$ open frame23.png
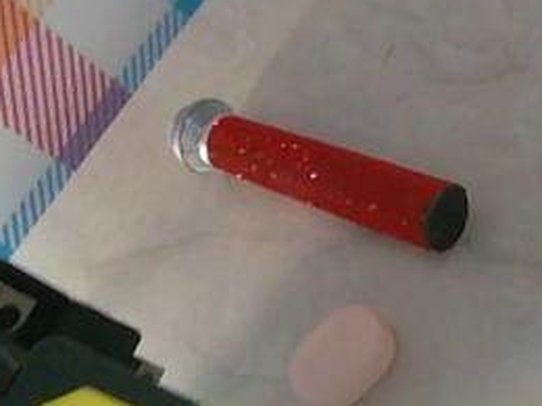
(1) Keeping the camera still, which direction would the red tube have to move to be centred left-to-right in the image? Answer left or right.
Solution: left
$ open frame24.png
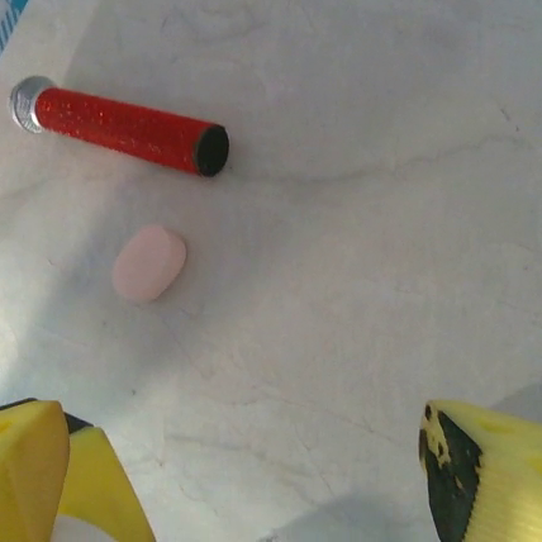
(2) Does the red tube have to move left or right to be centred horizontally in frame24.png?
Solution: right
